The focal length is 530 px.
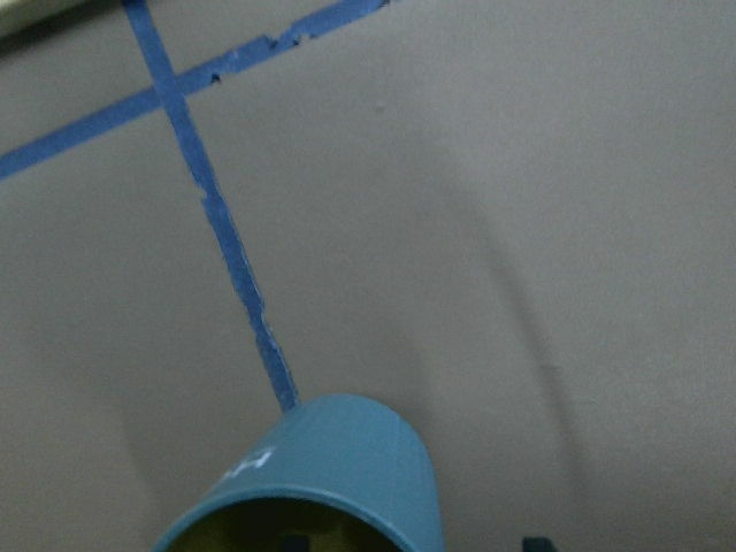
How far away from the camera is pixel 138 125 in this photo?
0.226 meters

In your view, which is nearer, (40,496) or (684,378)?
(684,378)

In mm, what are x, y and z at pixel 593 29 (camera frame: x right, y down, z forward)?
(88, -97, 209)

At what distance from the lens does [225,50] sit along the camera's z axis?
22.1 cm

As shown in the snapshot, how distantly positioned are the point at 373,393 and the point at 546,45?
0.516 feet

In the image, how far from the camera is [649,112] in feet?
0.684

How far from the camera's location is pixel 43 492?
236 mm

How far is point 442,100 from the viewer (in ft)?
0.706

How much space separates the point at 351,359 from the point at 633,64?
0.163 meters

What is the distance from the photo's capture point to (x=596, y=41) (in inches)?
8.23

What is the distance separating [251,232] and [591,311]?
0.143 meters

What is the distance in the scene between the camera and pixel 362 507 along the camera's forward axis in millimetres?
133

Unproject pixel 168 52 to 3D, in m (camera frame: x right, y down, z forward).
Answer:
(-0.085, -0.093, 0.223)

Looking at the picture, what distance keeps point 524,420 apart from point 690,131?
132 millimetres

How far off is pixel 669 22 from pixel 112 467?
29.5cm

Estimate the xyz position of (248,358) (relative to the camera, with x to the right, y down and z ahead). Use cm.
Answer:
(-5.1, 3.6, 22.6)

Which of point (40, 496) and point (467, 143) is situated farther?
point (40, 496)

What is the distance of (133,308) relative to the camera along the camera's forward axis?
0.752 ft

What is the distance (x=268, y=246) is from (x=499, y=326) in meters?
0.101

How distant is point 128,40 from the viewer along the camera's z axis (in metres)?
0.225
